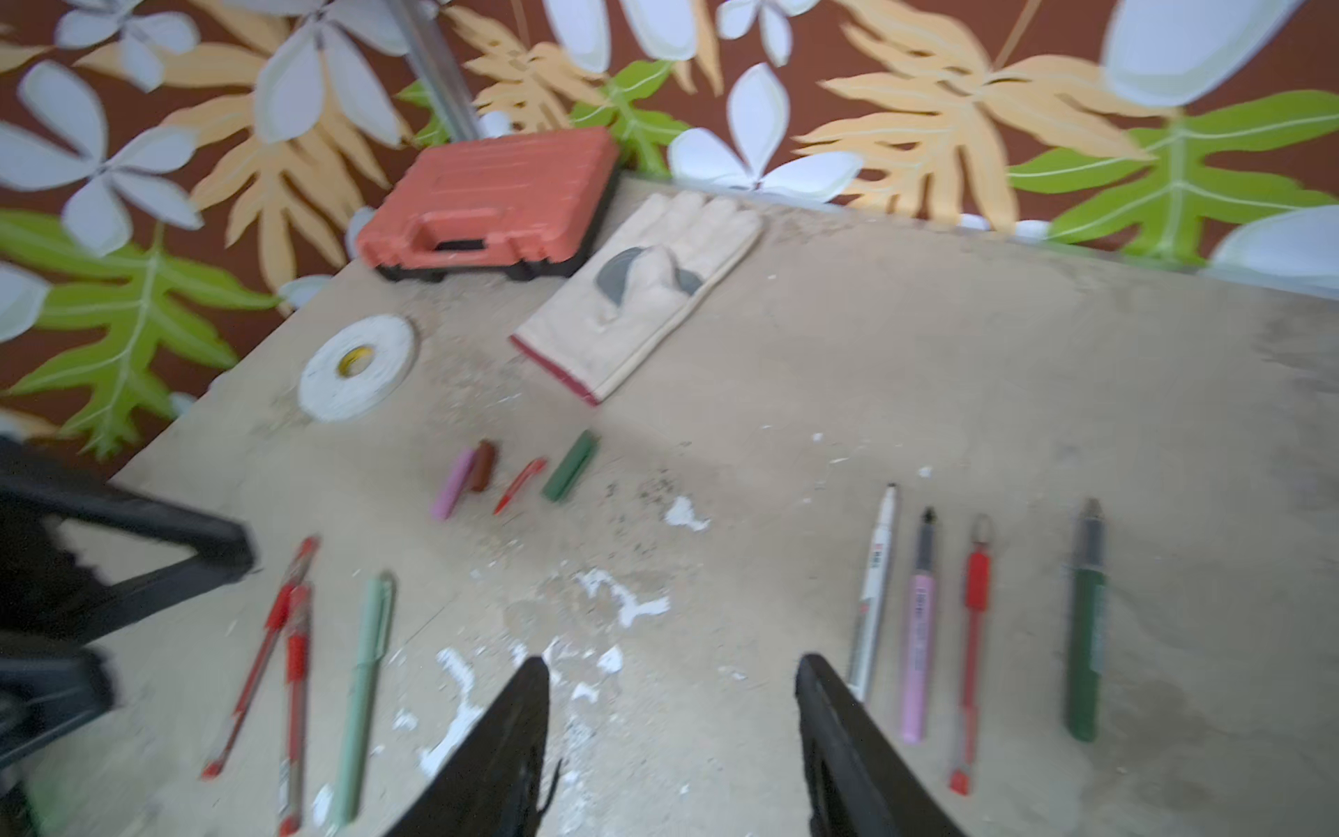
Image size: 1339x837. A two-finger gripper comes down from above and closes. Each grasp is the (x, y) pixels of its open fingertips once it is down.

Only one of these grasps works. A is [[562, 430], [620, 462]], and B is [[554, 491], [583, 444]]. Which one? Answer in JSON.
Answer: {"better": "A", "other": "too_narrow"}

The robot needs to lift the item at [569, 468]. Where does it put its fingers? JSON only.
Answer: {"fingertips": [[544, 508], [598, 432]]}

